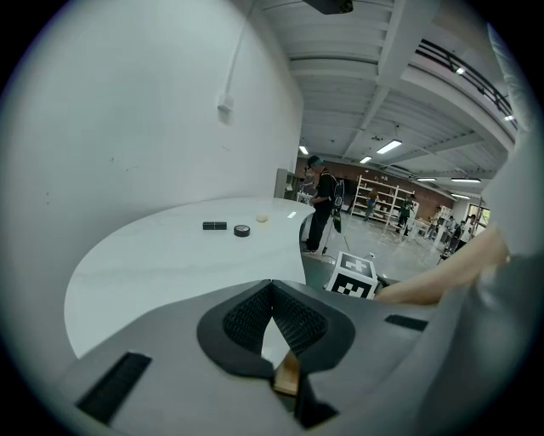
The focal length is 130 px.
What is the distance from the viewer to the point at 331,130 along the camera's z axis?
2963mm

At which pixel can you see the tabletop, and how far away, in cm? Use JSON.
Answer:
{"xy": [169, 255], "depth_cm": 23.4}

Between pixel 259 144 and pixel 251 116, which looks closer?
pixel 251 116

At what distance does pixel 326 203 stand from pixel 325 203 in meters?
0.013

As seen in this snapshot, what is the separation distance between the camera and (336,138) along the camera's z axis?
10.968 feet

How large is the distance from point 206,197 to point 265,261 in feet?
1.877

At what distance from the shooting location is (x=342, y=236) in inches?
117.85

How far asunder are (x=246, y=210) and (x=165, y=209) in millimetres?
376

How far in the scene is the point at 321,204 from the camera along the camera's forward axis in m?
1.845

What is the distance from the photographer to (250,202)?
2.621 ft

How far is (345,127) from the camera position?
2.558 metres

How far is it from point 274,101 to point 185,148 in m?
1.084

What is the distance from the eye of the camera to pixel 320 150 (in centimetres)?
441.5

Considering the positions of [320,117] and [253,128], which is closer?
[253,128]

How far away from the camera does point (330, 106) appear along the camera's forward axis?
1967 mm

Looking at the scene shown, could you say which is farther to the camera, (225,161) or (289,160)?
(289,160)

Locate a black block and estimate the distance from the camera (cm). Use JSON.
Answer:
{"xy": [212, 226], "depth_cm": 37.0}

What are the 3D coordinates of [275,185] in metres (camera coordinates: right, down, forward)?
(0.054, -0.434, 1.601)

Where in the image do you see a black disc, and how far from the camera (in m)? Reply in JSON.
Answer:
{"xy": [241, 229], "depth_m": 0.364}

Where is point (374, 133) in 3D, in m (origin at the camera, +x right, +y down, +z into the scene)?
(2.571, -2.151, 2.330)
